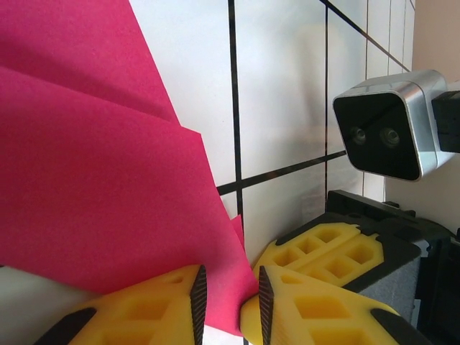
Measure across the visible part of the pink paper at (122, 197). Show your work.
Real size ≈ 4.8 cm
Edge pixels: (93, 290), (148, 115)
Size in the image = √((148 - 93)² + (290 - 115)²) = 183 px
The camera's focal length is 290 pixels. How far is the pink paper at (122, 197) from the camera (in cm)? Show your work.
Depth = focal length × real size / size in the image = 290 × 4.8 / 183 = 7.6 cm
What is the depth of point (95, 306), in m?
0.065
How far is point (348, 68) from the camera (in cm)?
22.1
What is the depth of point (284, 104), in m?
0.147
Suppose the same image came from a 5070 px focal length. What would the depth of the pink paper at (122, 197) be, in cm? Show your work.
Depth = focal length × real size / size in the image = 5070 × 4.8 / 183 = 133.0 cm
